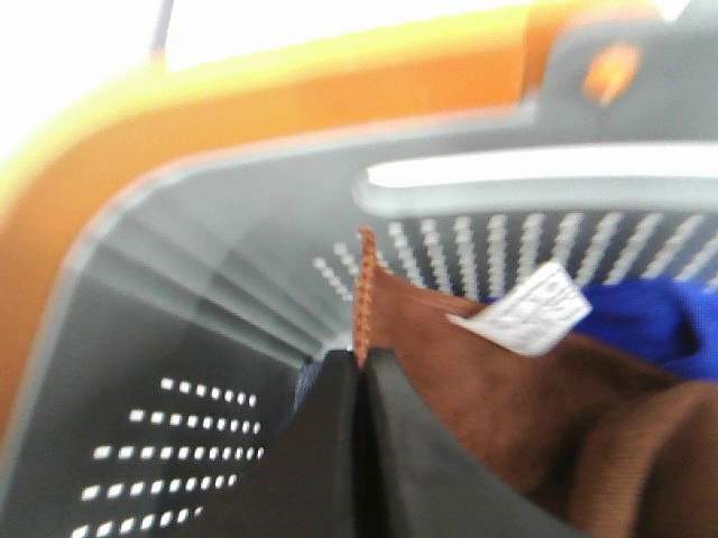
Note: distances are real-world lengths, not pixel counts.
Q1. Give me the direct distance from pixel (311, 460) to pixel (469, 129). A rough figure will do.
A1. 8cm

Q2. Give me the direct distance from pixel (202, 427) to pixel (626, 113). A rough figure will do.
A2. 17cm

Q3. Give me the direct distance from pixel (491, 499) to pixel (154, 73). A rough figure will do.
A3. 11cm

Q4. Give me the depth of pixel (202, 427). A rough figure will do.
A4. 20cm

Q5. How far away from the viewer does pixel (154, 73) sit? A rough figure will do.
A5. 12cm

Q6. Tell me the distance between the camera and pixel (469, 129). A rough figure will do.
A6. 13cm

